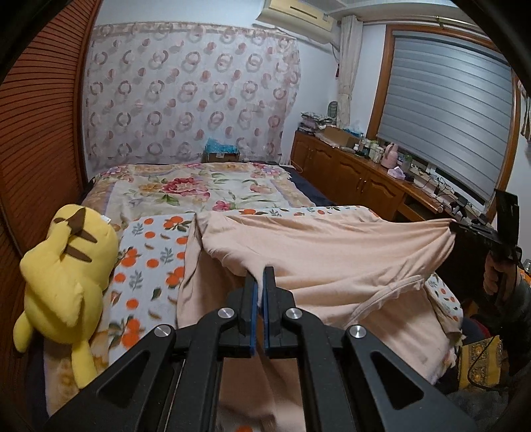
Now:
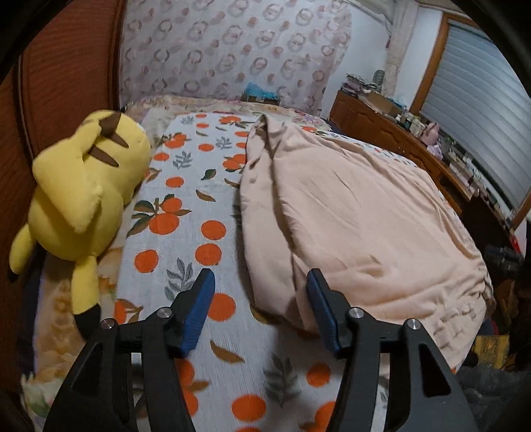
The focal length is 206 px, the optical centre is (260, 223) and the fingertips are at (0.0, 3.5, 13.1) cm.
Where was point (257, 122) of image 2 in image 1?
[194, 223]
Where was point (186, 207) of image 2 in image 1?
[143, 326]
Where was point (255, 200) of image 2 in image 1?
[187, 319]
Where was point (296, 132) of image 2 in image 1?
[233, 226]
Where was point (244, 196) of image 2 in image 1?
[179, 317]
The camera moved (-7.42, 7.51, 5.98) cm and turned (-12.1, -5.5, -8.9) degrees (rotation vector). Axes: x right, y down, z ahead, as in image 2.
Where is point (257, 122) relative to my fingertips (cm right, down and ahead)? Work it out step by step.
Same point in image 1: (194, 223)
Lens distortion: too large to triangulate
Depth ≈ 30.4 cm
Right of the camera ≈ -0.5 cm
Down from the camera ≈ -16.3 cm
From the fingertips = (right, down, depth) - fingertips = (-0.5, -16.3, 30.4) - (0.0, 3.5, 13.1) = (-0.5, -19.8, 17.3) cm
Between the fingers? no
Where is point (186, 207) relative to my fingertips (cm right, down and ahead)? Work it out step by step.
Same point in image 1: (143, 326)
Lens distortion: too large to triangulate
Depth ≈ 18.0 cm
Right of the camera ≈ -6.8 cm
Down from the camera ≈ -1.5 cm
From the fingertips = (right, down, depth) - fingertips = (-6.8, -1.5, 18.0) - (0.0, 3.5, 13.1) = (-6.8, -5.0, 4.9) cm
Between the fingers? no
